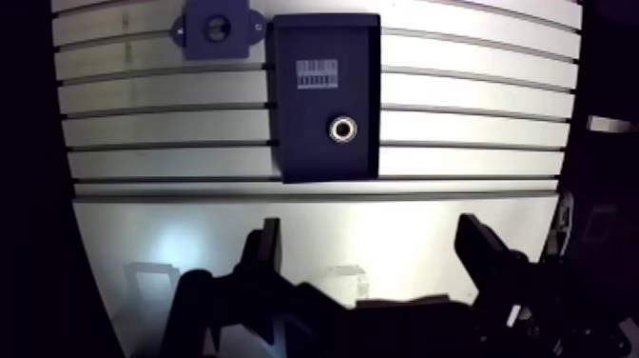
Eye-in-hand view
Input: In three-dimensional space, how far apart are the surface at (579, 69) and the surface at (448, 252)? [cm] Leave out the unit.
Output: 38.3
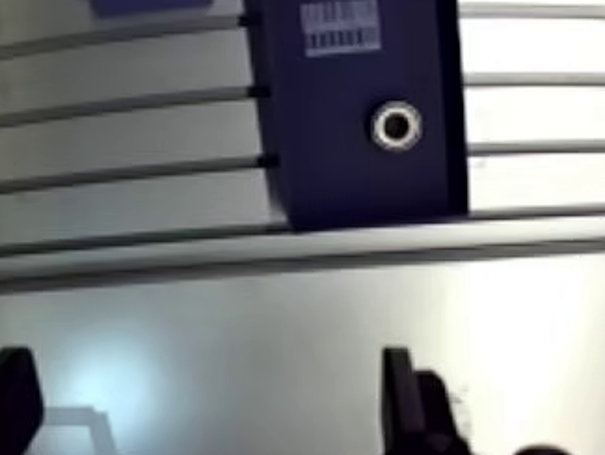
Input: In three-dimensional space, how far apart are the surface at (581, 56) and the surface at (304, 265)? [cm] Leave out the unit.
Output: 25.4
